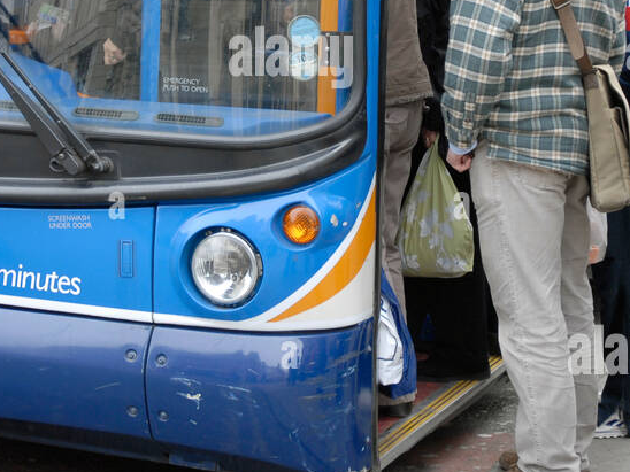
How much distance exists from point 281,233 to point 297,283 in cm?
14

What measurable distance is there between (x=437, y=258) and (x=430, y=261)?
24 millimetres

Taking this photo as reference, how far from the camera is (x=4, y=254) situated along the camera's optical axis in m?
4.52

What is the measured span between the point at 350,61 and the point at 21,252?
1.05 metres

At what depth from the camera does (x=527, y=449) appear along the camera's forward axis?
197 inches

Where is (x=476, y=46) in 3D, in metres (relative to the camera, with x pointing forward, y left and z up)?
(4.62, -0.46, 0.54)

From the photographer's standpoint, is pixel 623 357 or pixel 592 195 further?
pixel 623 357

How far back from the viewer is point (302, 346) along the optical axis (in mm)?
4367

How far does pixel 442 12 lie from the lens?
5.55m

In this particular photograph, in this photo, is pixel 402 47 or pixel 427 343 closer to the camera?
pixel 402 47

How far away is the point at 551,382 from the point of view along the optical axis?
4.90 metres

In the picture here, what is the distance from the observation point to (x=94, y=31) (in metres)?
4.43

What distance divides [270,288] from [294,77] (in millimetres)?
572

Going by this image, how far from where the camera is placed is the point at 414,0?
194 inches

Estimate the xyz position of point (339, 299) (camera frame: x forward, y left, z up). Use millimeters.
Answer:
(4410, -66, -169)

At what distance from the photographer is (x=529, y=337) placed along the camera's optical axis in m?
4.88

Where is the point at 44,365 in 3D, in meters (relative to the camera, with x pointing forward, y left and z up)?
(4.50, 0.75, -0.36)

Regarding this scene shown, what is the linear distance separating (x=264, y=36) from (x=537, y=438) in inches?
60.2

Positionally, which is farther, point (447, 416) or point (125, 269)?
point (447, 416)

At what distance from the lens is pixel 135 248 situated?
442cm

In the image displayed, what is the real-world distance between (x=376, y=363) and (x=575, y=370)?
2.86ft
